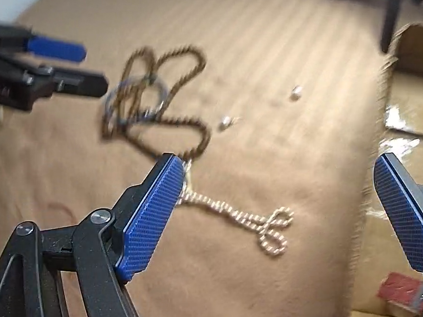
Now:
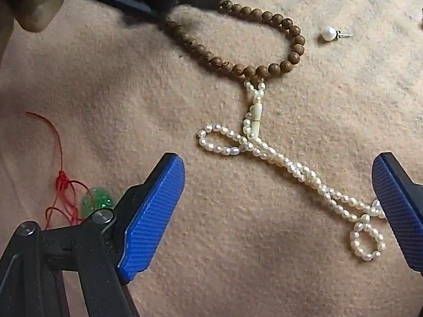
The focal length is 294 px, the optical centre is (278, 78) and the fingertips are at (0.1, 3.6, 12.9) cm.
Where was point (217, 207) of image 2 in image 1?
[174, 237]
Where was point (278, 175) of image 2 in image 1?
[207, 211]
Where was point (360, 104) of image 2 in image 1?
[251, 159]
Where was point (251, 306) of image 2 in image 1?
[208, 298]
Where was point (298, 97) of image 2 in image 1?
[212, 164]
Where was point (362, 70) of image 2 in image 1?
[250, 138]
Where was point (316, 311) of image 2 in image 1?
[253, 296]
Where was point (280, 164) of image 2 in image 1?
[207, 205]
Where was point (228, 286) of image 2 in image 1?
[191, 286]
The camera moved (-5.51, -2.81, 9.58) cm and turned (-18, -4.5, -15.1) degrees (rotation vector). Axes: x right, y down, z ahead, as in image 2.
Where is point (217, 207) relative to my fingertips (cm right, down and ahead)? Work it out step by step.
Match in image 1: (174, 237)
Lens distortion: too large to triangulate
Depth by eye ≈ 13.1 cm
Right of the camera ≈ -3.0 cm
Down from the camera ≈ 6.3 cm
Offset = (right, down, depth) - fingertips = (-3.0, 6.3, 13.1) - (0.1, 3.6, 12.9) = (-3.1, 2.7, 0.2) cm
Between the fingers? no
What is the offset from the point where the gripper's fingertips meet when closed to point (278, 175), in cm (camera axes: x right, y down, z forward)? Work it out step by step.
Match in image 1: (207, 211)
Lens distortion: too large to triangulate
Depth by eye ≈ 13.9 cm
Right of the camera ≈ 0.0 cm
Down from the camera ≈ 4.8 cm
Offset = (right, down, depth) - fingertips = (0.0, 4.8, 13.9) - (0.1, 3.6, 12.9) = (-0.1, 1.2, 1.0) cm
Between the fingers? maybe
